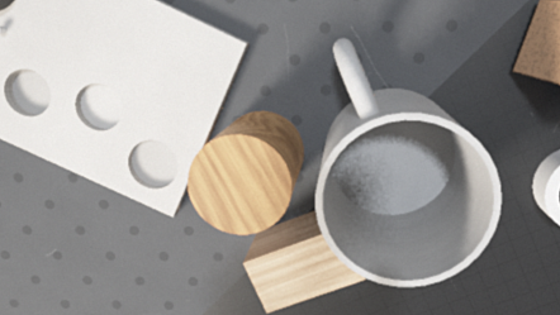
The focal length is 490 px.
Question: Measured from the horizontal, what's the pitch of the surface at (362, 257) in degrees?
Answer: 90

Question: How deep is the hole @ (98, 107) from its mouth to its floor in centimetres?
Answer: 0.6

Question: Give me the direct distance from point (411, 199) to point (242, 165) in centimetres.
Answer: 11.8

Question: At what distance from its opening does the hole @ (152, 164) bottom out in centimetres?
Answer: 0.6

